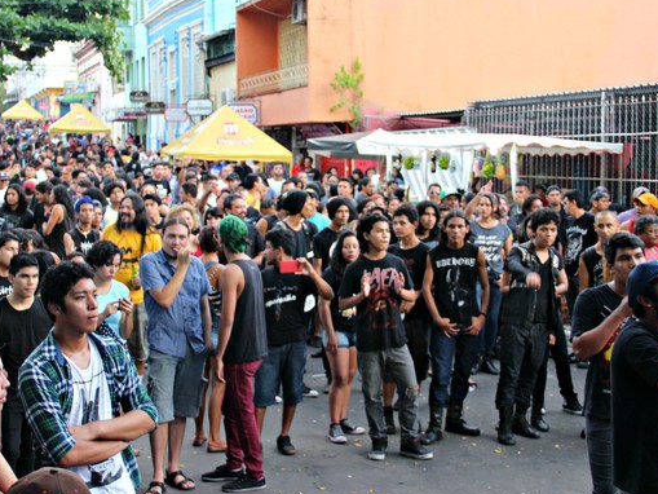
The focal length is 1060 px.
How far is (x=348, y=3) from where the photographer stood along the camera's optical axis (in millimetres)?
25068

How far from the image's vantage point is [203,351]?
24.1 feet

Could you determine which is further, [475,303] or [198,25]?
[198,25]

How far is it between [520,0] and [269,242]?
20.3 metres

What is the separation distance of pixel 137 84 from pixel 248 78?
21.5 metres

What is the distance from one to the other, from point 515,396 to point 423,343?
830 mm

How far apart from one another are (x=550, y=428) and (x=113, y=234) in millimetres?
3964

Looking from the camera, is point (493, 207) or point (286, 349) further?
point (493, 207)

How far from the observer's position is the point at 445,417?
29.8 feet

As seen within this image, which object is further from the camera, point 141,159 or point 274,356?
point 141,159

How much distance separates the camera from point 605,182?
644 inches

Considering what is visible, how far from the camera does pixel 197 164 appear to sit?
2344cm

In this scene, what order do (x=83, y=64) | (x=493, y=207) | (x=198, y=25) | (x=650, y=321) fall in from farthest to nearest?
(x=83, y=64) > (x=198, y=25) > (x=493, y=207) > (x=650, y=321)

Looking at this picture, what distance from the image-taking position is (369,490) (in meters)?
7.11

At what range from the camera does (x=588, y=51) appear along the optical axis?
26974 millimetres

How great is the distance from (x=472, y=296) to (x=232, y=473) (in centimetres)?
243

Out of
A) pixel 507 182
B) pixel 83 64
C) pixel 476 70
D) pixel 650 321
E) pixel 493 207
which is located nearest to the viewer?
pixel 650 321

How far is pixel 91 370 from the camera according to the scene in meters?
4.08

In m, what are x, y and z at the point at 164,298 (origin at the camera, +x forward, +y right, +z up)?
(7.01, -1.09, -0.34)

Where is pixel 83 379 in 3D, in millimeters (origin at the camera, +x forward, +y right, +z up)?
(4025, -935, -504)

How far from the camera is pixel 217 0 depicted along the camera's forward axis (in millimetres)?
36039

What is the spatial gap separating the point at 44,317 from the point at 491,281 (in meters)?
5.24

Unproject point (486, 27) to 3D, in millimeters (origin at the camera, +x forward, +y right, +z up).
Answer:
(26309, 3935, 5467)
